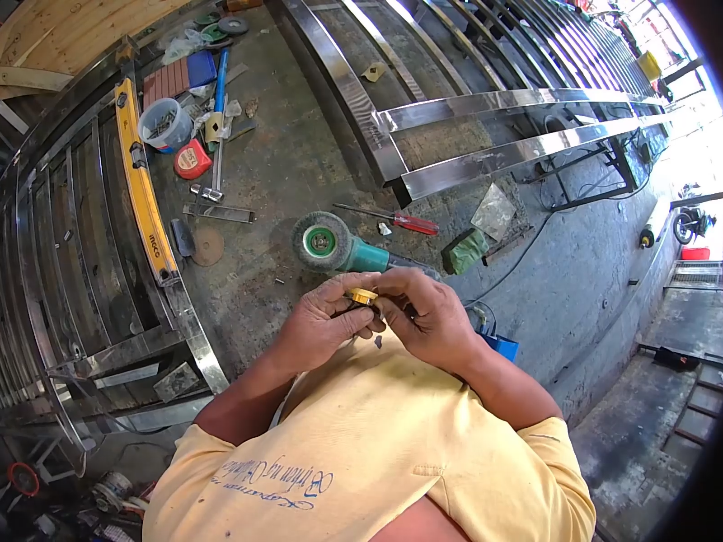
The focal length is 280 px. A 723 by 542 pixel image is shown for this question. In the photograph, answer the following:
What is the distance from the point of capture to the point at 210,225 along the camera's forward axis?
52.1 centimetres

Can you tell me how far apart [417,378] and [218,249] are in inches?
17.92

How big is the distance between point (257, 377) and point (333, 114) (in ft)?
1.78

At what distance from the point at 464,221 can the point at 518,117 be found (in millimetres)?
1365

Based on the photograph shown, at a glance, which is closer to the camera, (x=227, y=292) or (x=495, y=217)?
(x=227, y=292)

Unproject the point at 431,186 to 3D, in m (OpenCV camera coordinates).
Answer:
(0.129, -0.150, 0.479)

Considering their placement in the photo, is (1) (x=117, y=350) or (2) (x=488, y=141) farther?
(2) (x=488, y=141)

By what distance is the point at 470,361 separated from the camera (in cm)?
27.7

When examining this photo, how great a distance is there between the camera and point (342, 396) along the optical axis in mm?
265

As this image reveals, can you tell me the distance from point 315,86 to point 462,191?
1.369 feet

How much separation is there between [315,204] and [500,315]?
128.5cm

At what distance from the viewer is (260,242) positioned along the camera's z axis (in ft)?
1.75

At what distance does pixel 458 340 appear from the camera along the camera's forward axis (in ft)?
0.88

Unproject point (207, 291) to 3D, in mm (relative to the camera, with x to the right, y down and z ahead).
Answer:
(-320, 46, 518)

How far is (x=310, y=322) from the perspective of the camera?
0.28 meters

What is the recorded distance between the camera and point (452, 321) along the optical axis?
0.26 meters

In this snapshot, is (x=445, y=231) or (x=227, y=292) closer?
(x=227, y=292)

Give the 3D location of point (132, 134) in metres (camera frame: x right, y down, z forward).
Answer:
(-0.508, -0.311, 0.411)

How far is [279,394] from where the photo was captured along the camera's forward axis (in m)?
0.32

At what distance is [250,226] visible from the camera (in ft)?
1.74

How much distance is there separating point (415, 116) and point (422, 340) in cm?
43.6
